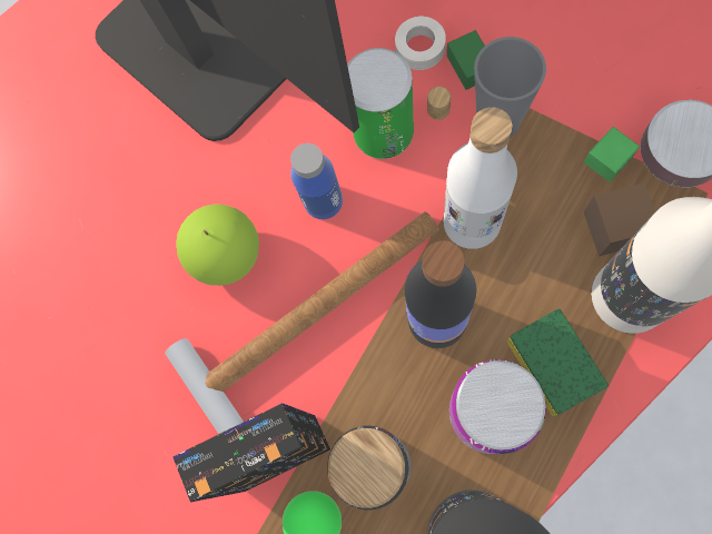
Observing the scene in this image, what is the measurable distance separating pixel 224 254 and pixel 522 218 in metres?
0.309

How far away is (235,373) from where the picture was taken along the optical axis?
0.729 metres

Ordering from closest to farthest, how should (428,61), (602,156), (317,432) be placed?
(317,432) < (602,156) < (428,61)

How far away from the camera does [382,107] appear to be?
2.239 feet

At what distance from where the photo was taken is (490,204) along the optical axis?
0.630 metres

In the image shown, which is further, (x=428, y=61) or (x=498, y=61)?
(x=428, y=61)

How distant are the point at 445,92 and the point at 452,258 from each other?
0.310 meters

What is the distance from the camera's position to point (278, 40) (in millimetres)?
625

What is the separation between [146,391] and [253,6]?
398 mm

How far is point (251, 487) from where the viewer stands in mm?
714

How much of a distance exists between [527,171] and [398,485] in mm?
367

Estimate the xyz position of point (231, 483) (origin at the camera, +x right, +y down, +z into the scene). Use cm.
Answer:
(-9.5, 16.6, 56.5)

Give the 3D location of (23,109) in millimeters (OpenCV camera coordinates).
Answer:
(-386, -183, 854)

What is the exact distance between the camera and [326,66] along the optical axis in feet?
1.924

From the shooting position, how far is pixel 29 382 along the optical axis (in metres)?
0.772

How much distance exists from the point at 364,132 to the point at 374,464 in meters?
0.329

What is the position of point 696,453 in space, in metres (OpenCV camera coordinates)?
(0.716, 0.391, 1.543)

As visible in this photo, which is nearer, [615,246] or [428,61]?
[615,246]

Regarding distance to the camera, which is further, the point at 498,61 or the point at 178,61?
the point at 178,61

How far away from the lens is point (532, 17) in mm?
825

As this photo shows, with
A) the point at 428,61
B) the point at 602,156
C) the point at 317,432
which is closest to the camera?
the point at 317,432

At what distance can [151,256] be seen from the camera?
0.794 m

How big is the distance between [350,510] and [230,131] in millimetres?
420
